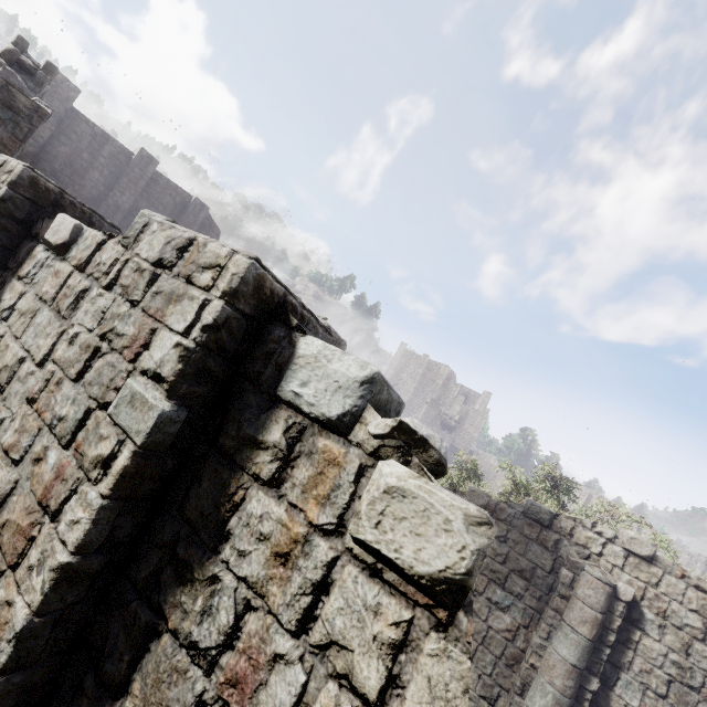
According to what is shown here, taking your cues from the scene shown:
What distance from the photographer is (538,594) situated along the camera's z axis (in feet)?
28.8

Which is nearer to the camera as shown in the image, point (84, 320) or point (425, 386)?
point (84, 320)

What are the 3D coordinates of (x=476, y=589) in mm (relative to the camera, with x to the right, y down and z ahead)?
(3226, 6177, 9258)

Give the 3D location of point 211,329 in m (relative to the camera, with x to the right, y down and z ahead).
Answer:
(-0.88, -0.15, 2.20)

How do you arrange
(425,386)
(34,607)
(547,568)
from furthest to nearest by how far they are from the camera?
(425,386)
(547,568)
(34,607)

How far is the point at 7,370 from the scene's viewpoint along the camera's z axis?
11.7 ft

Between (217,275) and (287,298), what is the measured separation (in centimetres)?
54

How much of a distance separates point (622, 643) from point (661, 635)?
0.81m

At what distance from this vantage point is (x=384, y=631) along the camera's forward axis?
1653mm

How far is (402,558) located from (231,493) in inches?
43.7

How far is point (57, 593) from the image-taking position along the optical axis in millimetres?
1977

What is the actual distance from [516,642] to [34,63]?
17609 mm

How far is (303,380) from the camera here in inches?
87.8

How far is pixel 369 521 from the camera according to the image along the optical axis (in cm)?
180

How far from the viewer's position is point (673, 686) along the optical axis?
7484 millimetres

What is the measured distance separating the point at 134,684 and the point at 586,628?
378 inches

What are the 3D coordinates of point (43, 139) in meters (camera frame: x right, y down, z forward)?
(-17.74, -12.24, 20.23)

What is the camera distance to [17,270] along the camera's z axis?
168 inches

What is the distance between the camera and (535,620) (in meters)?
8.64

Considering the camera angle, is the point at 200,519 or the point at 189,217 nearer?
the point at 200,519

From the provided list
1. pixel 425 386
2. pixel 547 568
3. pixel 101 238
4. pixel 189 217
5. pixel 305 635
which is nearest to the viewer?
pixel 305 635

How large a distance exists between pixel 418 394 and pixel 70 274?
6670 centimetres

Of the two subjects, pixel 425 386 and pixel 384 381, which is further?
pixel 425 386
